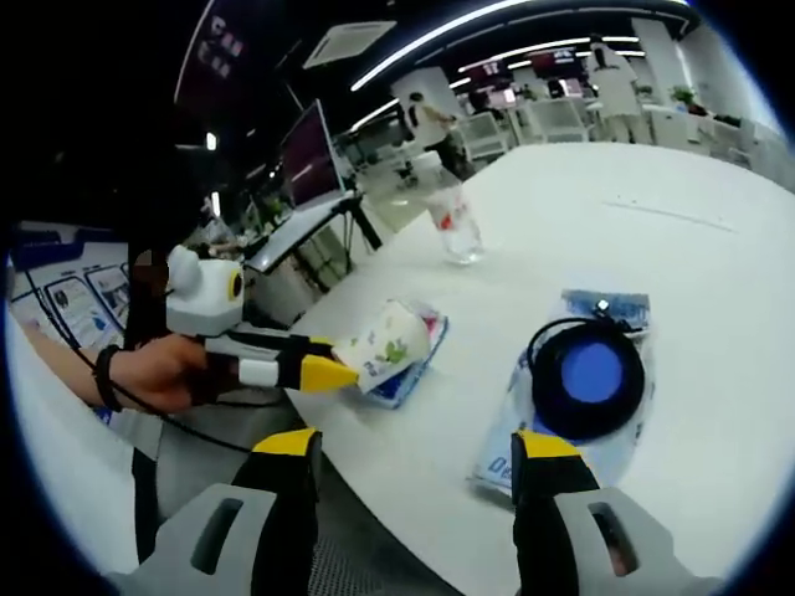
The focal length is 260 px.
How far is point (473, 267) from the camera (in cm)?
38.7
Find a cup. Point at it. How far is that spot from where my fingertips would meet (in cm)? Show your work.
Where the fingertips would meet: pixel (430, 419), depth ≈ 12.8 cm
Cup: pixel (395, 340), depth ≈ 23.3 cm
Forward = object depth - fingertip depth = 23.3 - 12.8 = 10.5 cm
Right of the fingertips ≈ -2.3 cm
Down from the fingertips ≈ -3.0 cm
Distance = √(forward² + right² + down²) = √(10.5² + (-2.3)² + (-3.0)²) = 11.2 cm
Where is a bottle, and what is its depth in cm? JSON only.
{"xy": [449, 207], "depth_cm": 34.0}
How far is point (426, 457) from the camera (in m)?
0.208
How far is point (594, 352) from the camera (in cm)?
18.9
